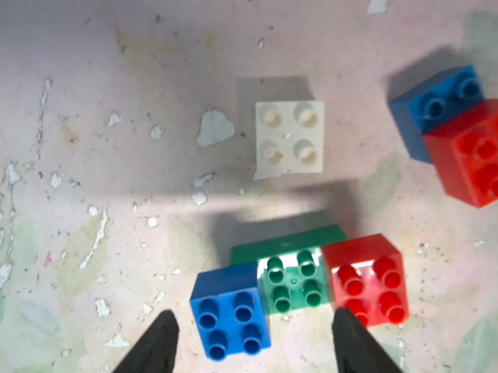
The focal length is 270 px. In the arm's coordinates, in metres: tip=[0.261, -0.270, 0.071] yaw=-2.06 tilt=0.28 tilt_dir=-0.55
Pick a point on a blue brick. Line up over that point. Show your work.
Blue brick: pixel (227, 306)
Spot straight below the gripper: (253, 234)
Gap right in the image ≈ -0.011 m
Gap up in the image ≈ -0.015 m
Image right, in the arm's axes = (cos(yaw), sin(yaw)) = (cos(-2.06), sin(-2.06)) = (-0.470, -0.883)
Image up, in the arm's axes = (-sin(yaw), cos(yaw)) = (0.883, -0.470)
Move = gap right × image right + gap up × image up = -0.011 × (-0.470, -0.883) + (-0.015) × (0.883, -0.470) = (-0.008, 0.017) m
New position = tip + move = (0.261, -0.270) + (-0.008, 0.017) = (0.253, -0.253) m
Distance to move = √((-0.008)² + 0.017²) = 0.019 m
Already lined up (within 0.02 m)? 0.019 < 0.02, so yes
